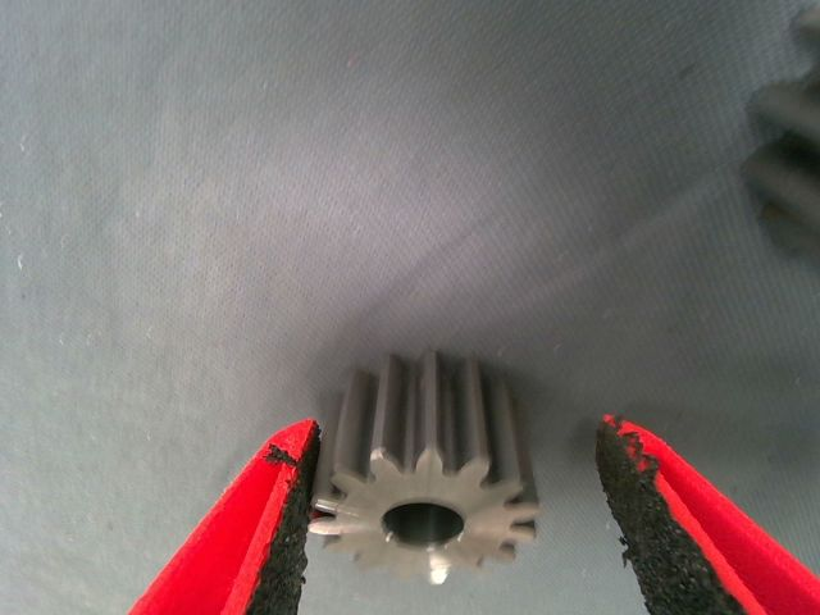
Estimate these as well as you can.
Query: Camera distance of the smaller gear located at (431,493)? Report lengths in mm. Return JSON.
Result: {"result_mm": 78}
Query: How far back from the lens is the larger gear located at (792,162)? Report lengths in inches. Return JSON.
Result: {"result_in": 2.8}
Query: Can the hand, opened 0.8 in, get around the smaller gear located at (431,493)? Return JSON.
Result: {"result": false}
